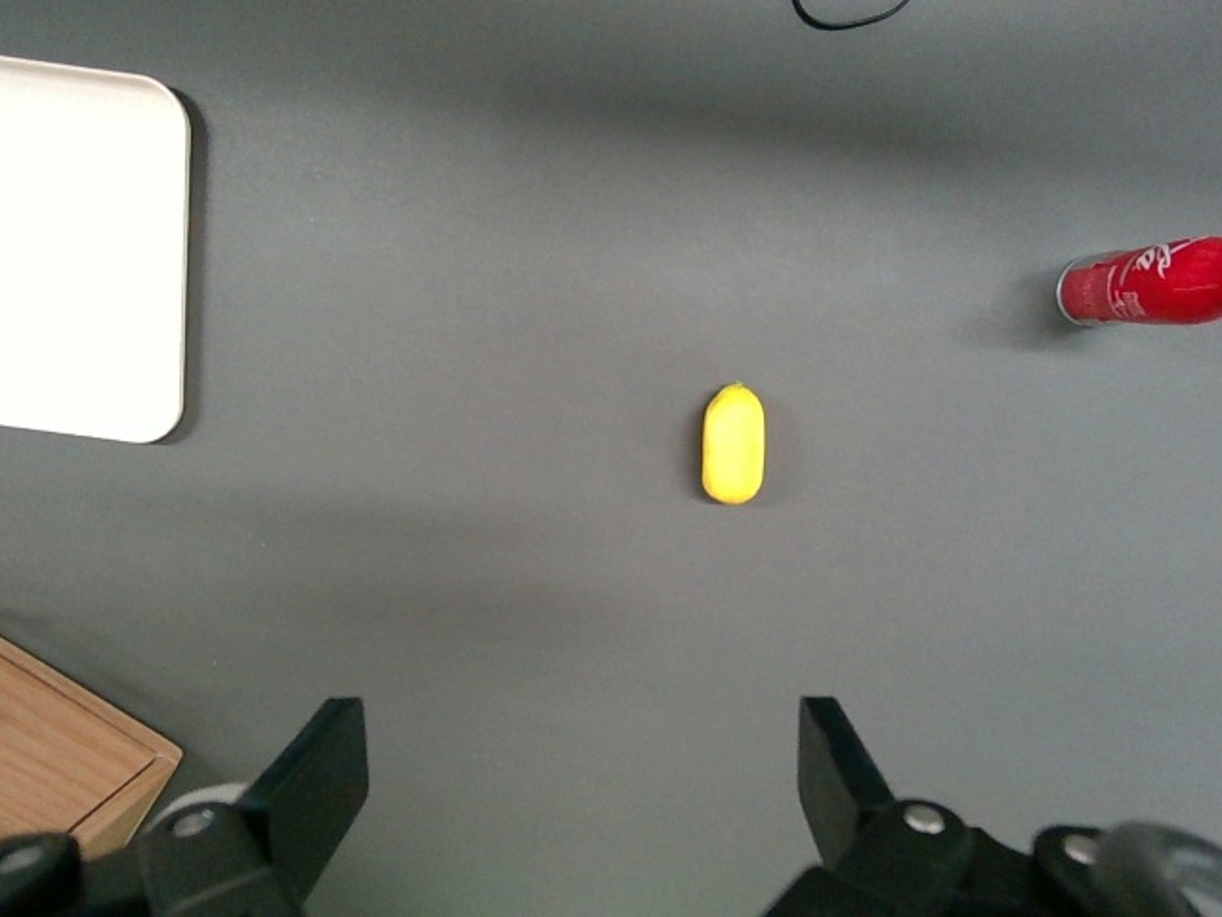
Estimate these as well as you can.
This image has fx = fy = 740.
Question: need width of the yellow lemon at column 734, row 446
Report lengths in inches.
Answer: About 1.9 inches.

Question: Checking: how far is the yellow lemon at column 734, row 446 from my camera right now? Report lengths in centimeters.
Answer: About 51.8 centimeters.

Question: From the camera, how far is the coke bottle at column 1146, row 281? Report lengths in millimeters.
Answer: About 449 millimeters.

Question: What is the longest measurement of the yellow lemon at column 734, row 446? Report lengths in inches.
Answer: About 3.5 inches.

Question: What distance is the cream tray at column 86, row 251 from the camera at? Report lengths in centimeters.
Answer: About 54.4 centimeters.

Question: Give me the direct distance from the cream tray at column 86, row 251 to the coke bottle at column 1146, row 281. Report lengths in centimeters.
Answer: About 73.0 centimeters.

